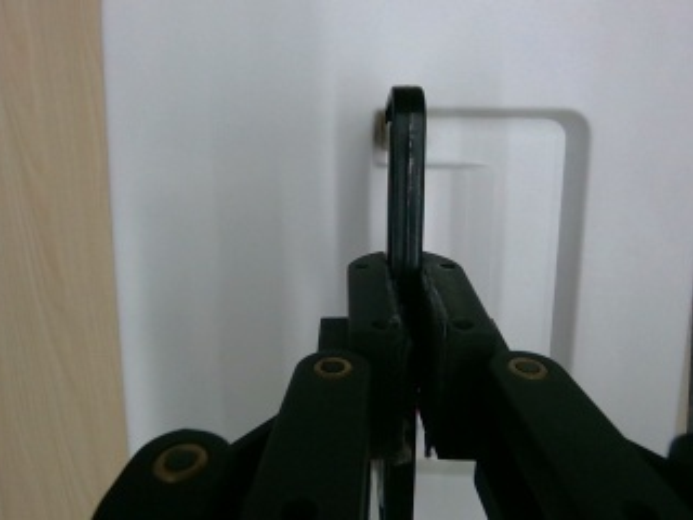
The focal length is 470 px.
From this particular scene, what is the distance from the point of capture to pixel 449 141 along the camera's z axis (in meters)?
0.12

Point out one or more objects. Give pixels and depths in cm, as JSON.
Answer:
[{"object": "handle", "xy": [403, 176], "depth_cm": 9.4}, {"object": "white lid", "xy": [250, 196], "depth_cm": 12.9}]

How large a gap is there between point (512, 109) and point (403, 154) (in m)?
0.04

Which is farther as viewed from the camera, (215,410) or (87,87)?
(87,87)

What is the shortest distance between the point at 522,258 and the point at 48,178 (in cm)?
39.2

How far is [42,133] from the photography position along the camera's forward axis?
377 millimetres

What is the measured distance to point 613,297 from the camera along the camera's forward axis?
117 millimetres

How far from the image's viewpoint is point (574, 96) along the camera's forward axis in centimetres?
10.7

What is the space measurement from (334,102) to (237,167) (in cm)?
3.2

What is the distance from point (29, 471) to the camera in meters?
0.44

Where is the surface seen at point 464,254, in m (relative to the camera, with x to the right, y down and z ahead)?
(0.033, -0.002, 0.131)

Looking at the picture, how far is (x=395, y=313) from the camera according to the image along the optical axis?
83 mm

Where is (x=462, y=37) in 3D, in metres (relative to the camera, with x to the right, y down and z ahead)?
(0.027, -0.052, 0.109)

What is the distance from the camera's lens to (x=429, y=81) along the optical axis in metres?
0.11

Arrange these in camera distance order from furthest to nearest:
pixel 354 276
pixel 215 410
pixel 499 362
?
pixel 215 410 → pixel 354 276 → pixel 499 362

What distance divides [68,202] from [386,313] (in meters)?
0.38

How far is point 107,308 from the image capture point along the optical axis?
1.289ft

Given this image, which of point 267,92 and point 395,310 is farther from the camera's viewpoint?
point 267,92
